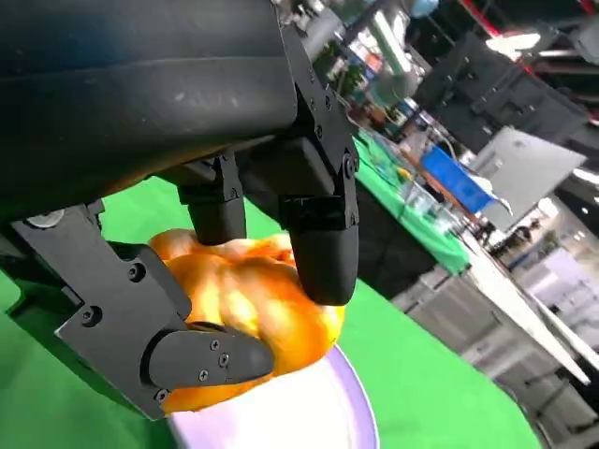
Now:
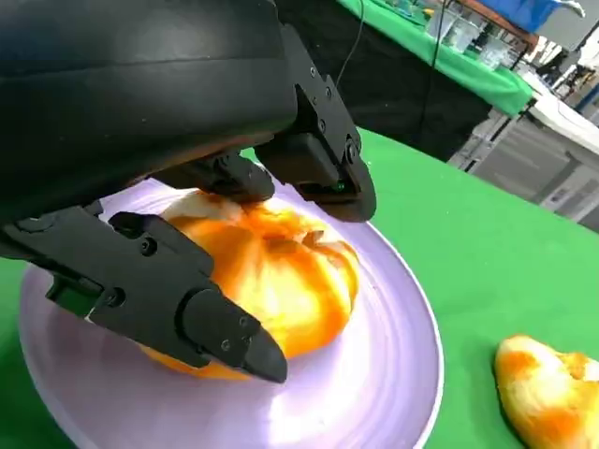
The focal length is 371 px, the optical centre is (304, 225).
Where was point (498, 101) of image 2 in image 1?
[443, 259]
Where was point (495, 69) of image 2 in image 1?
[444, 234]
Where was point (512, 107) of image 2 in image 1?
[453, 266]
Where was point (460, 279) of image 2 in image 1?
[394, 405]
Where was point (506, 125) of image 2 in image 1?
[447, 279]
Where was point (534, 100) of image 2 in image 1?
[470, 265]
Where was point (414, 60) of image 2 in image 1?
[384, 212]
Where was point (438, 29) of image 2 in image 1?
[406, 195]
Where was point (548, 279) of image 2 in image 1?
[458, 419]
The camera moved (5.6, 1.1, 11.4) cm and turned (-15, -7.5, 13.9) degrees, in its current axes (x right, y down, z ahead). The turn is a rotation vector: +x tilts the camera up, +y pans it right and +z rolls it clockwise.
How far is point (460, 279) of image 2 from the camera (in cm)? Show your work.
Match in image 1: (394, 405)
Lens distortion: small
Corrected for the turn = (394, 405) rotated by (15, 7.5, -13.9) degrees = (466, 272)
Shift in y = 272 - 279 = -7 px, too small to triangulate
Estimated depth ≈ 29.7 cm
